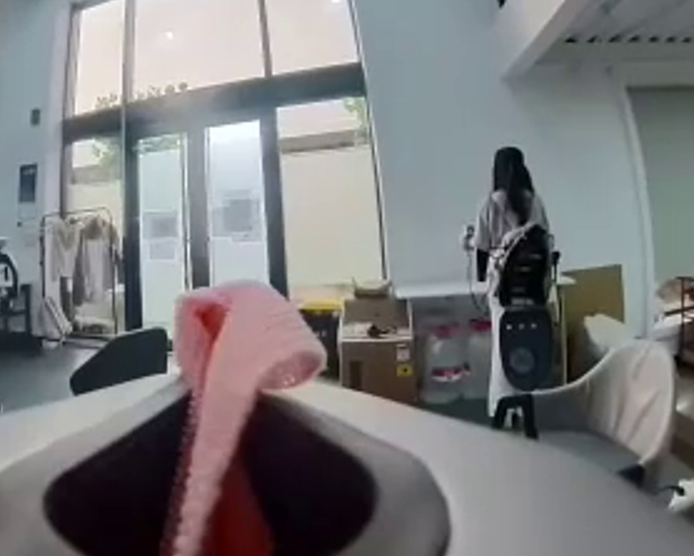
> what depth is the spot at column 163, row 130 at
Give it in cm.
Maybe 341.7 centimetres.
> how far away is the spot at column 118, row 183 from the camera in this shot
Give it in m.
It's roughly 3.433 metres from the lens.
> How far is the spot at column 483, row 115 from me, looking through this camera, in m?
Looks like 3.173 metres.
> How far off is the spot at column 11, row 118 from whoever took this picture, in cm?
Maybe 303.8 centimetres.
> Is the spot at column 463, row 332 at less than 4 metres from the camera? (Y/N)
Y.
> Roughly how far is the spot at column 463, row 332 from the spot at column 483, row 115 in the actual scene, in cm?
Roughly 182.1 centimetres.
